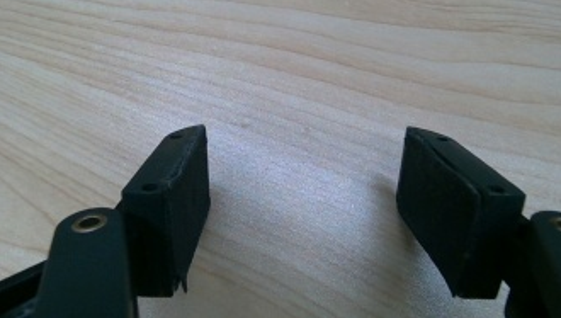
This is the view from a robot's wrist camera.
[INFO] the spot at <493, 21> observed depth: 6 inches
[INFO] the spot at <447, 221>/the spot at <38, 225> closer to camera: the spot at <447, 221>
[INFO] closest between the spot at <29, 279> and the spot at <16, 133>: the spot at <29, 279>
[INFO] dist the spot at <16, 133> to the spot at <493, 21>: 7 inches
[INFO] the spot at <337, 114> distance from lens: 5 inches
